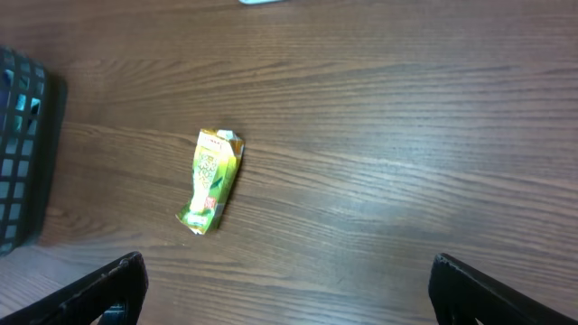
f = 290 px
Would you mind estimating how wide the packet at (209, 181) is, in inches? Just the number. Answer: 2.1
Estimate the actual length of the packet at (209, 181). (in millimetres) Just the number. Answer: 141
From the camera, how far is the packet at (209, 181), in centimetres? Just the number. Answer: 37.8
